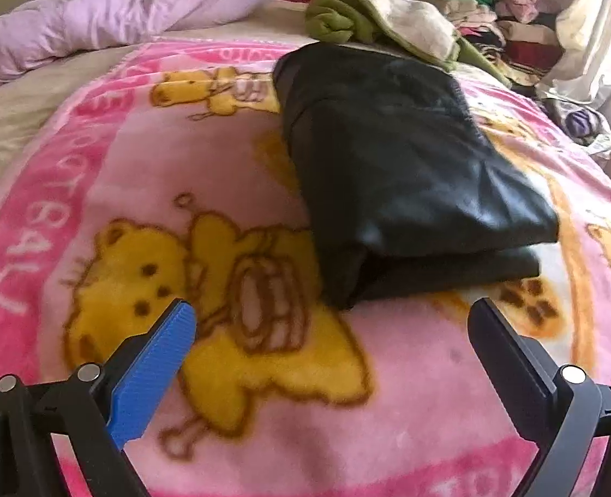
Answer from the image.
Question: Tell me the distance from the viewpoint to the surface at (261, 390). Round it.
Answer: About 0.18 metres.

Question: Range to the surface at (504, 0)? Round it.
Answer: About 1.22 metres.

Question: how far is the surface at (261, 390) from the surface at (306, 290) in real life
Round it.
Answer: About 0.08 metres.

